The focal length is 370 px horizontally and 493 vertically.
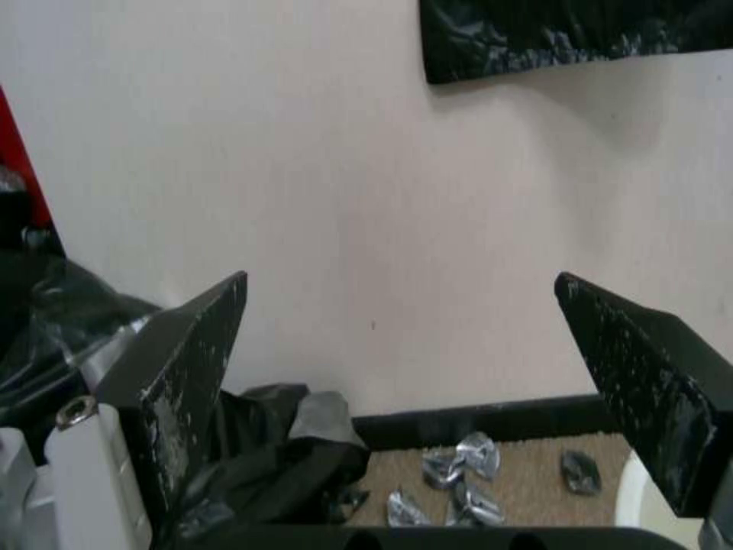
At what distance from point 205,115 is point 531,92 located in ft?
1.109

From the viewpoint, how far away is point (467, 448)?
53.8cm

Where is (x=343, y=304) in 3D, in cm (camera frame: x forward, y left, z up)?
(47.2, 3.0, -2.4)

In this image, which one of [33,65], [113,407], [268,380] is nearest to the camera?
[113,407]

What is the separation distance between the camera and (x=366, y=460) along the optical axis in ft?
1.578

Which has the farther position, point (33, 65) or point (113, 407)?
point (33, 65)

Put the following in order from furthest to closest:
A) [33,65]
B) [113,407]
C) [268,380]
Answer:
[268,380] > [33,65] > [113,407]

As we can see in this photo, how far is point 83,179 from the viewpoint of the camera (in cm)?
41.5

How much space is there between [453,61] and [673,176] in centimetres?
26.4

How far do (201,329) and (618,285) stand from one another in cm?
50.3

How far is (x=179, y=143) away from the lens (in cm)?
40.1

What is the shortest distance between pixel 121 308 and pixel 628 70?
0.577m

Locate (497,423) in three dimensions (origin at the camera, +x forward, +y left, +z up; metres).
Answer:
(0.537, -0.187, -0.155)

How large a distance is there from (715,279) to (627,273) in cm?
10.5

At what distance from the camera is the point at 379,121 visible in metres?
0.391

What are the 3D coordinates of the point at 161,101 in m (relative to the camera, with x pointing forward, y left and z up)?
(0.386, 0.214, 0.140)

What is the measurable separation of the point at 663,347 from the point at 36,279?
0.530 metres

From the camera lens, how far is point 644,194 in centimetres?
41.1

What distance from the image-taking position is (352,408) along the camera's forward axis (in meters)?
0.532

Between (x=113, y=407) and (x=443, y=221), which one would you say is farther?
(x=443, y=221)

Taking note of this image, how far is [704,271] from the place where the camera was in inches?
17.39

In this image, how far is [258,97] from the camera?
1.258 feet
